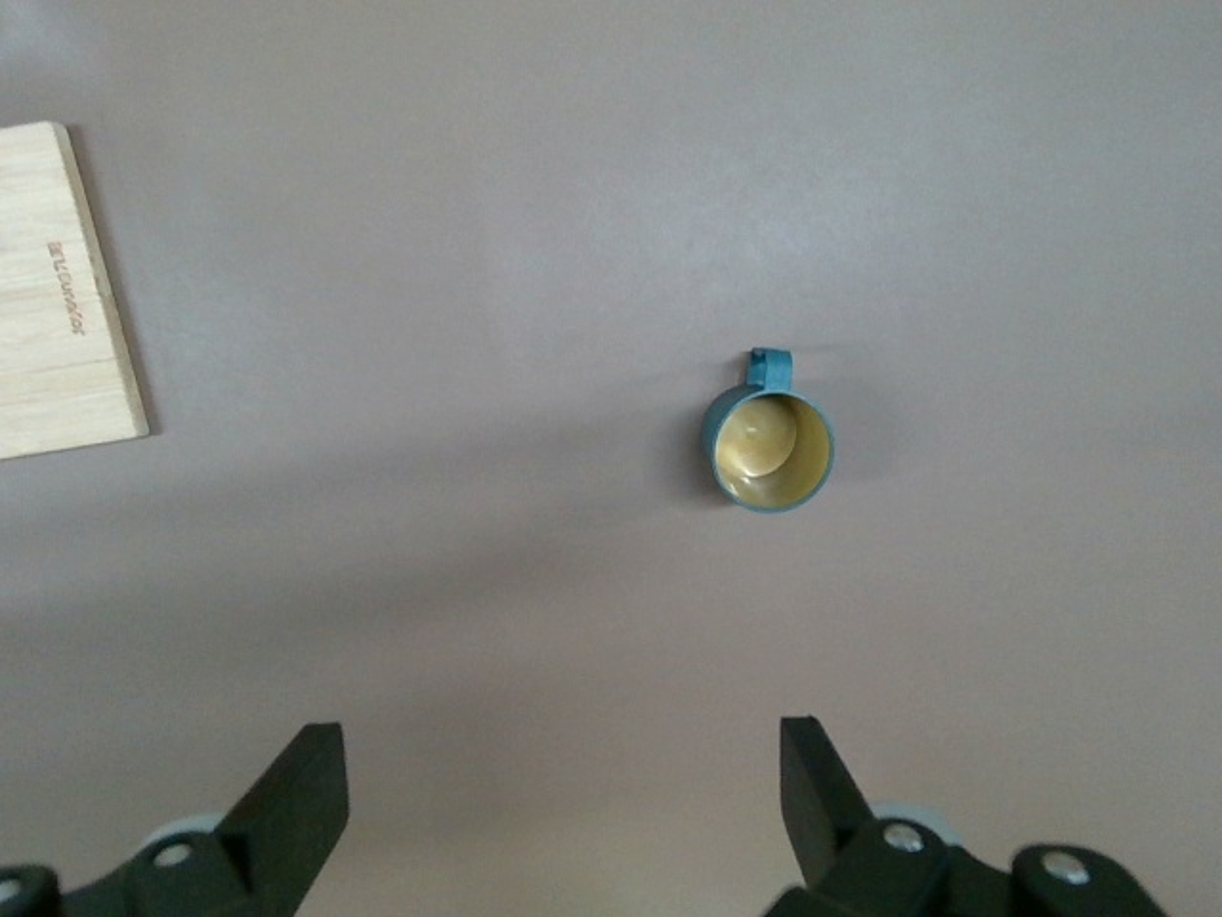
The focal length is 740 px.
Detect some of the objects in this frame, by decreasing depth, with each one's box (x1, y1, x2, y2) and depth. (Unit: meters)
- blue mug: [703, 348, 834, 512], 0.581 m
- wooden board: [0, 122, 147, 458], 0.568 m

